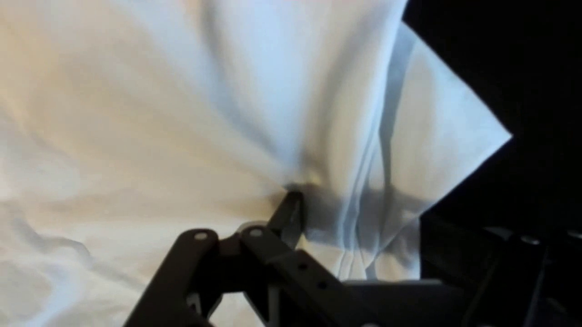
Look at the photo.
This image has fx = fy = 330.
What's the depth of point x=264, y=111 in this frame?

14.7 cm

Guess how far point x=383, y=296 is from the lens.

9.1 cm

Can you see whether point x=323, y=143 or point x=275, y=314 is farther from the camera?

point x=323, y=143

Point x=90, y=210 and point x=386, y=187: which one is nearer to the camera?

point x=386, y=187

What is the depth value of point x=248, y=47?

13.6 cm

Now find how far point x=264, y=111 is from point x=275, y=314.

8.3 cm

